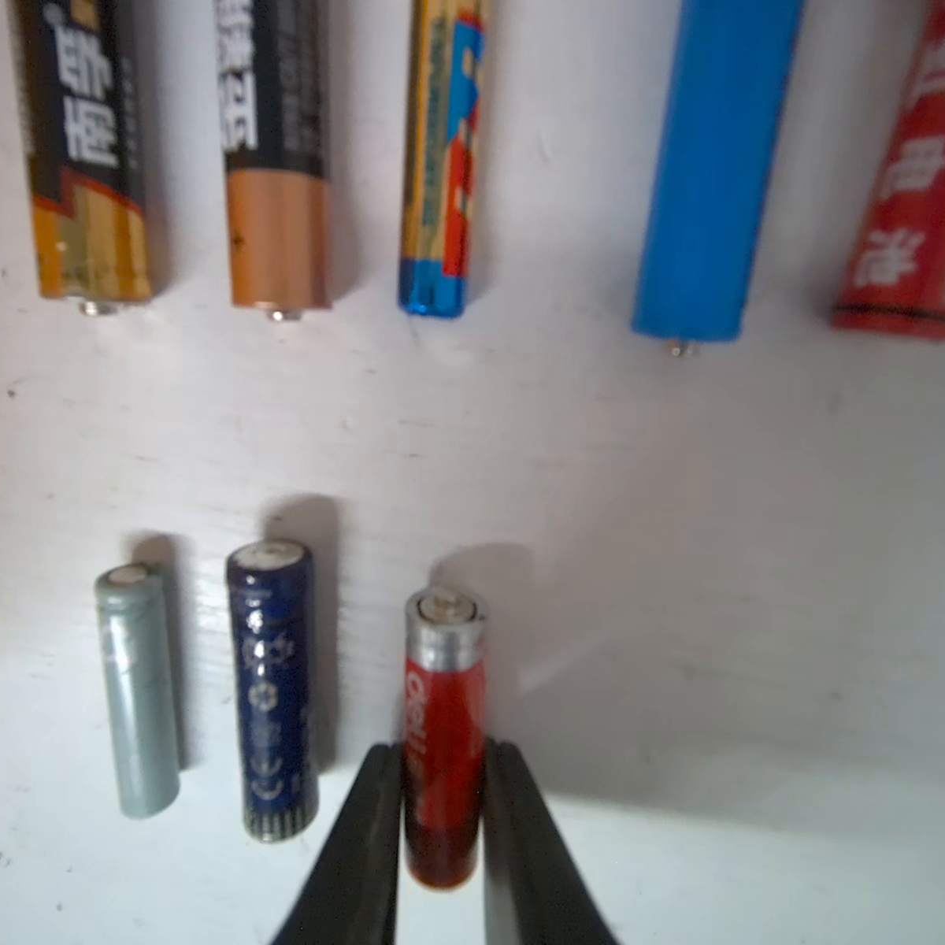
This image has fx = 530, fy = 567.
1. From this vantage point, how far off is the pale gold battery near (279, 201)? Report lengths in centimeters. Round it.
about 7 centimeters
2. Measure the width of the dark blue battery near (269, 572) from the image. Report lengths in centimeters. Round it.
about 1 centimeter
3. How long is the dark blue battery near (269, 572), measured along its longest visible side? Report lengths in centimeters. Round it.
about 5 centimeters
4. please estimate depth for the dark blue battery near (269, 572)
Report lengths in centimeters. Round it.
about 8 centimeters
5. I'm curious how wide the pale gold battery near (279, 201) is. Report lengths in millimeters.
about 13 millimeters
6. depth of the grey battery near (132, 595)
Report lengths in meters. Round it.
about 0.09 meters
